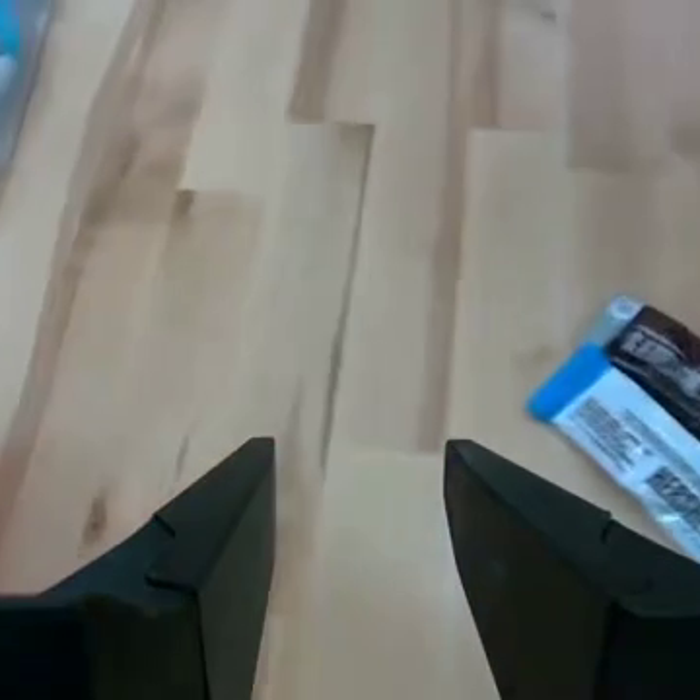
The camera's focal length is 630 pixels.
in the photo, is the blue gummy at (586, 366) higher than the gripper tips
yes
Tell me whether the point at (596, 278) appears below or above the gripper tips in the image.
above
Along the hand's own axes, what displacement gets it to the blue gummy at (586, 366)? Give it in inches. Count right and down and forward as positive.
[3.6, 1.1, 4.7]
